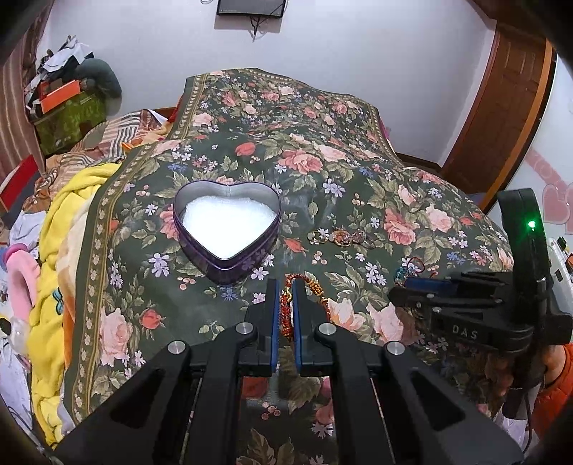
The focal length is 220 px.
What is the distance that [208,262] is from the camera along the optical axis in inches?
6.21

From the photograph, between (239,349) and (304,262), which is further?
(304,262)

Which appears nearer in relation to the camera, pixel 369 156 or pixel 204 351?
pixel 204 351

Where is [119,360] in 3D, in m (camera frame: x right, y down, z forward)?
(-0.140, 0.109, 0.118)

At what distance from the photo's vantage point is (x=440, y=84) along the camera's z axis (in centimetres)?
125.2

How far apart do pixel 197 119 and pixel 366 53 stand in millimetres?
1409

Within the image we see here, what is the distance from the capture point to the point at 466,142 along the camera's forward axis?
1.446m

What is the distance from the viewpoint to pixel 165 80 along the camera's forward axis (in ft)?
3.462

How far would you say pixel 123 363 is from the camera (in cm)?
11.7

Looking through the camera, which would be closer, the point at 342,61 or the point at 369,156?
the point at 369,156

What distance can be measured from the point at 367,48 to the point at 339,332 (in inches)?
68.48

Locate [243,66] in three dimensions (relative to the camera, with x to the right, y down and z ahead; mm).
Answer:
(-288, -1072, 1123)

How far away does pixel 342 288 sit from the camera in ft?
0.632

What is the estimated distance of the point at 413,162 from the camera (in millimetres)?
1924

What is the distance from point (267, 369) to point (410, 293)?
0.149 metres

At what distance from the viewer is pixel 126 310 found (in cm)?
14.3

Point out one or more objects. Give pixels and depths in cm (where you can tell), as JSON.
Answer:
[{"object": "heart-shaped tin", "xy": [227, 229], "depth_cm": 18.5}, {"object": "yellow blanket", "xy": [61, 250]}]

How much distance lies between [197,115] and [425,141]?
2126mm
